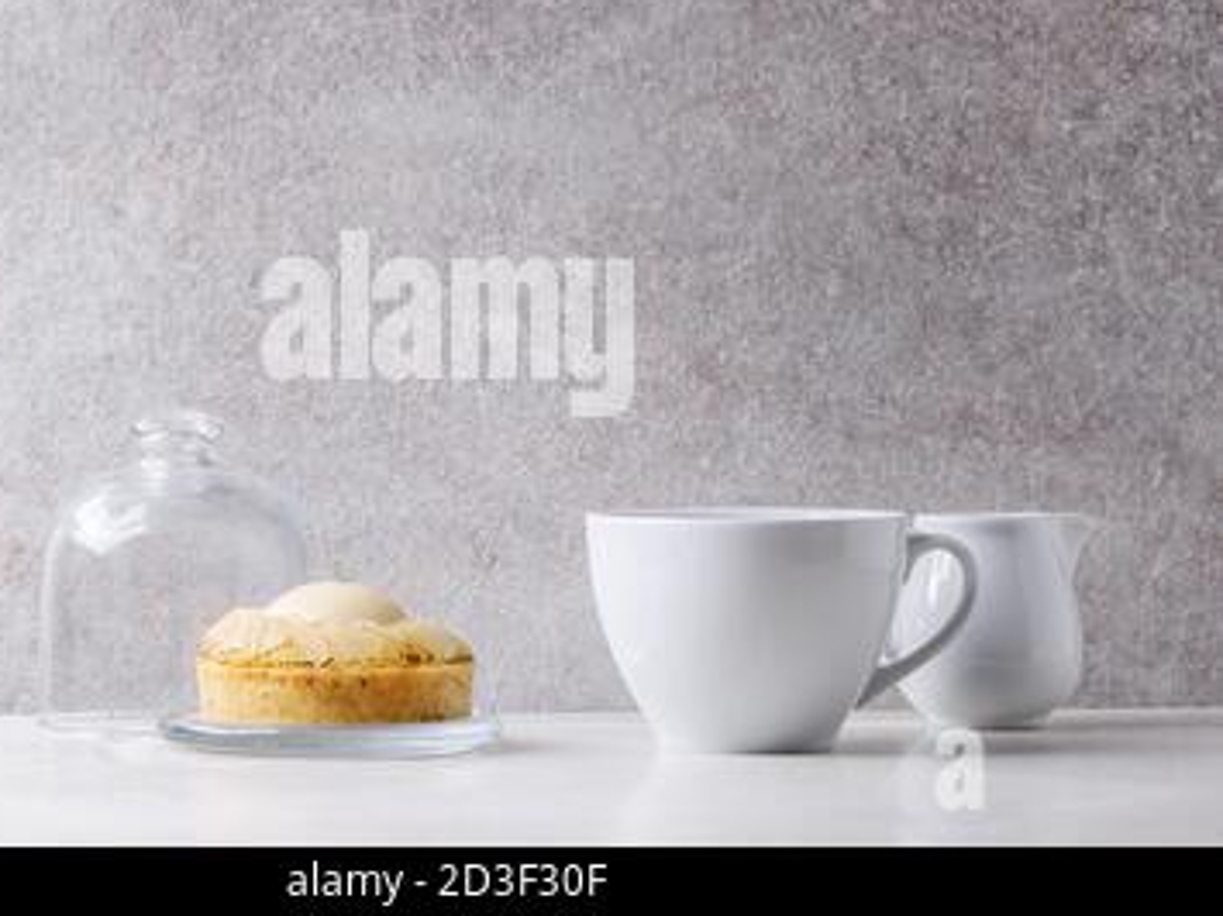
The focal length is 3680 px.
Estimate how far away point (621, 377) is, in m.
1.392
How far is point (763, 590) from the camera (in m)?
1.206
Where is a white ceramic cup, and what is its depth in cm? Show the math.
Location: (759, 618)
Edge pixels: (604, 625), (969, 607)
Apparent size = sqrt((969 - 604)**2 + (625 - 607)**2) = 365 px
Physical size ~ 12.1 cm
Distance = focal length * physical size / apparent size = 3680 * 12.1 / 365 = 122.0 cm
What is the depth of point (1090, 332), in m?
1.420
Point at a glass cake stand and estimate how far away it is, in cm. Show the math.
Location: (335, 738)
Edge pixels: (160, 728), (497, 735)
Apparent size = sqrt((497 - 160)**2 + (735 - 728)**2) = 337 px
Physical size ~ 11.1 cm
Distance = focal length * physical size / apparent size = 3680 * 11.1 / 337 = 121.2 cm
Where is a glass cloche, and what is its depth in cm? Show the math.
Location: (156, 573)
Edge pixels: (60, 728), (218, 425)
Apparent size = sqrt((218 - 60)**2 + (728 - 425)**2) = 342 px
Physical size ~ 12.5 cm
Distance = focal length * physical size / apparent size = 3680 * 12.5 / 342 = 134.5 cm
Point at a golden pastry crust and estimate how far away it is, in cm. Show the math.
Location: (332, 662)
Edge pixels: (198, 659), (473, 666)
Apparent size = sqrt((473 - 198)**2 + (666 - 659)**2) = 275 px
Physical size ~ 9.2 cm
Distance = focal length * physical size / apparent size = 3680 * 9.2 / 275 = 123.1 cm
